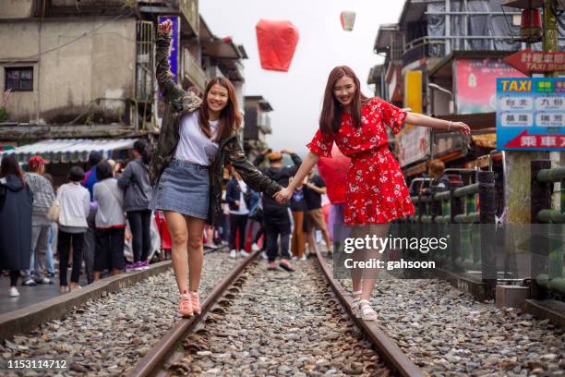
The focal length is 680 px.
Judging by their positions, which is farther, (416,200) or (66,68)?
(66,68)

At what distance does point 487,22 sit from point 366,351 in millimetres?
30598

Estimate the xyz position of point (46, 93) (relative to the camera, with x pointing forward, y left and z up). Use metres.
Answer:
(15.21, 5.28, 2.12)

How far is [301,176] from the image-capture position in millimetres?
5508

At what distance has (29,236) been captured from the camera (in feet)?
27.1

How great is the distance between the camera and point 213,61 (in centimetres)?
3991

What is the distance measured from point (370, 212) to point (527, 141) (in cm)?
291

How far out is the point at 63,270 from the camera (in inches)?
336

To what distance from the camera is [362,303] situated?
213 inches

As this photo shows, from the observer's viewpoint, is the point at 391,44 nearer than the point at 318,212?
No

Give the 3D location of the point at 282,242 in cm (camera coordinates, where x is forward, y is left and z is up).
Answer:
(1168, -1, -93)

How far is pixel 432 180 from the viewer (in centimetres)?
1106

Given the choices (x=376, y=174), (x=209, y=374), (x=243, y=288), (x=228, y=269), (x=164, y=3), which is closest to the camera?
(x=209, y=374)

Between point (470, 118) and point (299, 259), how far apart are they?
4681mm

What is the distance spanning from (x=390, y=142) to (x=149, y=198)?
3399 centimetres

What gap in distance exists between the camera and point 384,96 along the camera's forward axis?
46125mm

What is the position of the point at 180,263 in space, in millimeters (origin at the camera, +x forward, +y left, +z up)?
(5367, 806, -595)

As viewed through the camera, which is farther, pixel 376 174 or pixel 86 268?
pixel 86 268

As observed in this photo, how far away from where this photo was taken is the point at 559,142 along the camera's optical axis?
7.47 m

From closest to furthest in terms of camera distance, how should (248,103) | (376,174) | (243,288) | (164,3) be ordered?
(376,174)
(243,288)
(164,3)
(248,103)

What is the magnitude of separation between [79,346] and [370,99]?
2.89 meters

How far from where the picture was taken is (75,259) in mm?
8617

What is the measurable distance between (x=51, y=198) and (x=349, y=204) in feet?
17.8
